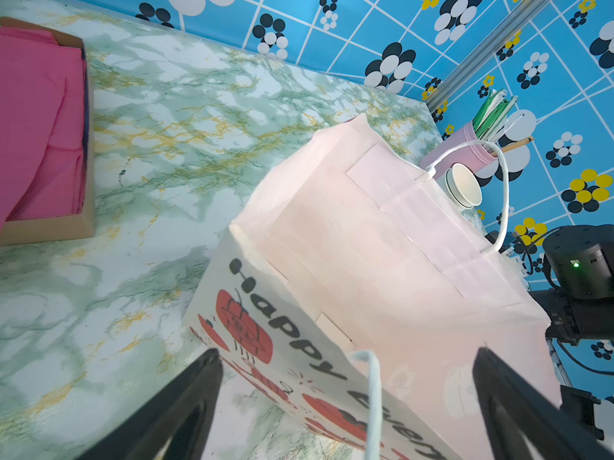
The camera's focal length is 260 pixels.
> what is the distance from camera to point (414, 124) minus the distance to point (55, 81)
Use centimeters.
~38.8 cm
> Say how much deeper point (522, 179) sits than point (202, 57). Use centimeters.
~16.4 cm
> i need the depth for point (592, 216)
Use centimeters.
~50.7 cm
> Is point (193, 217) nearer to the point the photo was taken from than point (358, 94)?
yes
